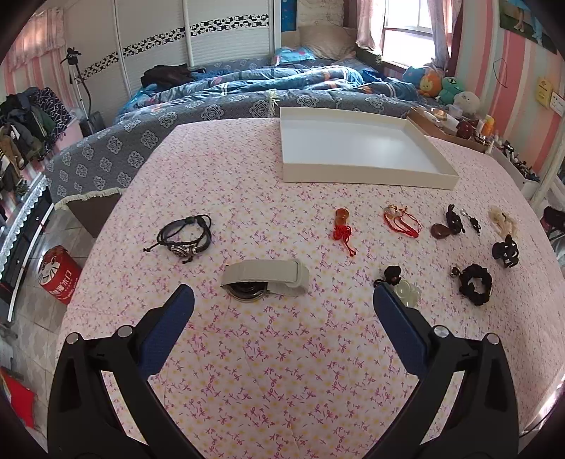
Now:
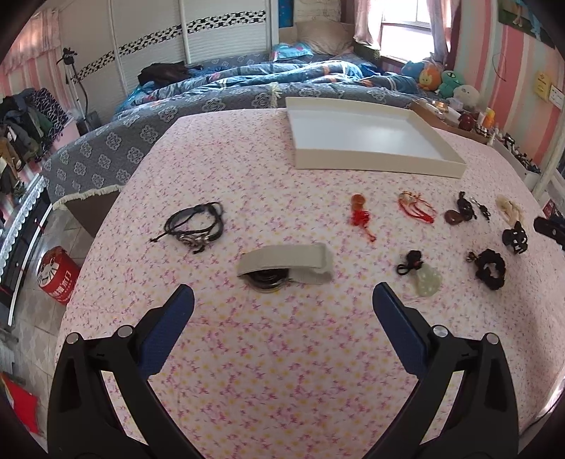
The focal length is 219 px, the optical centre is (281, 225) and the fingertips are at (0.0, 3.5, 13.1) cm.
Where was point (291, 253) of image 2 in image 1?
[269, 267]
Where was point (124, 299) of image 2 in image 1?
[119, 303]
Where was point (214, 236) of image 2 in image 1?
[202, 247]
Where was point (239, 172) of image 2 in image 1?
[229, 185]
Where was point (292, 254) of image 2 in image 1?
[269, 268]
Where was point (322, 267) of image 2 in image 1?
[295, 282]
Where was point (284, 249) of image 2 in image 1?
[263, 264]
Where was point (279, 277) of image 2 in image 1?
[258, 289]
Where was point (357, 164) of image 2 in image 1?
[344, 177]
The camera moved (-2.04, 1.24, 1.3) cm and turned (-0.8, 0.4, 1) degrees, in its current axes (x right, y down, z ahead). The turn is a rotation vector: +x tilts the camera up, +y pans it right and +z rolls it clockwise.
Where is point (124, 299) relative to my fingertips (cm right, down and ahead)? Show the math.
Match in image 1: (119, 303)
Lens distortion: too large to triangulate
Depth by eye: about 17.5 cm
Right of the camera: about -16.5 cm
Down from the camera: about 7.8 cm
From the fingertips = (right, down, depth) - fingertips = (-16.5, 7.8, 17.5) - (0.0, 3.5, 13.1) = (-16.5, 4.3, 4.4) cm
Between the fingers? no
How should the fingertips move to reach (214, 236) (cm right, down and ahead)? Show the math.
Match in image 1: (202, 247)
Lens distortion: too large to triangulate
Depth by eye: about 21.4 cm
Right of the camera: about -6.8 cm
Down from the camera: about 1.1 cm
From the fingertips = (right, down, depth) - fingertips = (-6.8, 1.1, 21.4) - (0.0, 3.5, 13.1) = (-6.8, -2.4, 8.3) cm
Between the fingers? no
